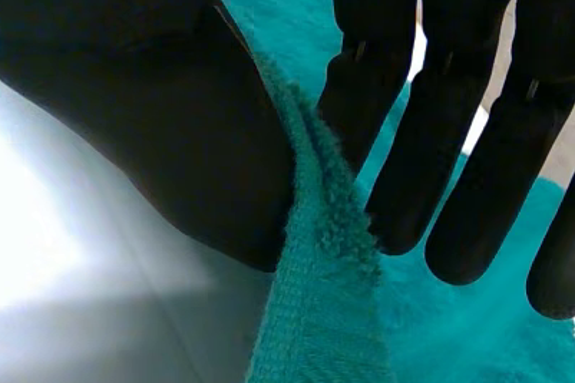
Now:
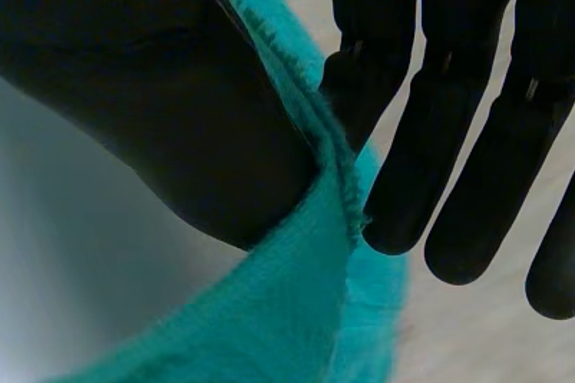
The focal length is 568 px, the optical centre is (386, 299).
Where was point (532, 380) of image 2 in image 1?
out of view
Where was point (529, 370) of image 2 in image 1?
out of view
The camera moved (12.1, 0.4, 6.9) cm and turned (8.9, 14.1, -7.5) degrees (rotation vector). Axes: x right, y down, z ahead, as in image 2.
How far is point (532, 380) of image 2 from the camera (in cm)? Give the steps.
Match in image 1: out of view, so can't triangulate
Depth by eye ~ 51.7 cm
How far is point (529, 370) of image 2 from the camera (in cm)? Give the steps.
Match in image 1: out of view, so can't triangulate
Depth by eye ~ 51.9 cm
